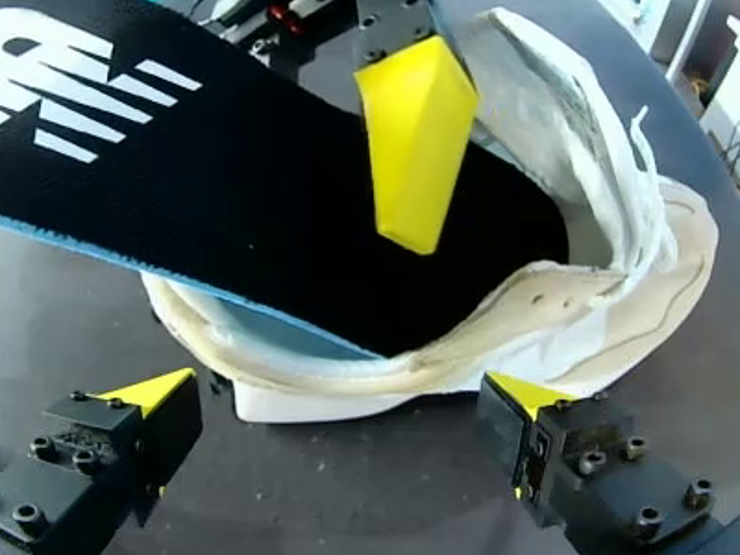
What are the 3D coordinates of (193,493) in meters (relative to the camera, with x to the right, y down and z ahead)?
(-0.086, 0.114, 0.164)

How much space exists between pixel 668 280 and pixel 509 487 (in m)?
0.122

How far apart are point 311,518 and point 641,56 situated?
1.730 feet

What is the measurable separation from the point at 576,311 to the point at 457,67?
8.2 cm

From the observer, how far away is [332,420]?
18.3 cm

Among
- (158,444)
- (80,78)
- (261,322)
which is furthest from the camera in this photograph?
(261,322)

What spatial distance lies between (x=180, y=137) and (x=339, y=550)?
18.4 centimetres

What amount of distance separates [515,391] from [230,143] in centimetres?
8.7

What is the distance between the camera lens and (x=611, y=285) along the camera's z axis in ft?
0.358

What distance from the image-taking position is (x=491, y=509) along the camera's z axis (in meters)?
0.163

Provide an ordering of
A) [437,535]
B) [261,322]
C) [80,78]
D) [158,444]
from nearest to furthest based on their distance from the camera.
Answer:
[80,78] < [158,444] < [261,322] < [437,535]

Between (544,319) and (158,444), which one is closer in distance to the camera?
(158,444)

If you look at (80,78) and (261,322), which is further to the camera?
(261,322)

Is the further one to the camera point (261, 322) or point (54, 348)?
point (54, 348)

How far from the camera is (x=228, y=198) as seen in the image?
7.3cm

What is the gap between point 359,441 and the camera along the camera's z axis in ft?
0.588

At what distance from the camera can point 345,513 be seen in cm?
16.4

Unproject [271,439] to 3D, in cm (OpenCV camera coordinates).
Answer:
(-4.7, 8.1, 17.9)

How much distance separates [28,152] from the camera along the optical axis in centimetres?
4.4

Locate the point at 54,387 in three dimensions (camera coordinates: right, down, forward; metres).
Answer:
(-0.195, 0.078, 0.181)

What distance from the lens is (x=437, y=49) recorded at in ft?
0.229

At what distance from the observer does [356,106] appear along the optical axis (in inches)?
10.78

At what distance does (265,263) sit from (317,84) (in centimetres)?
25.9
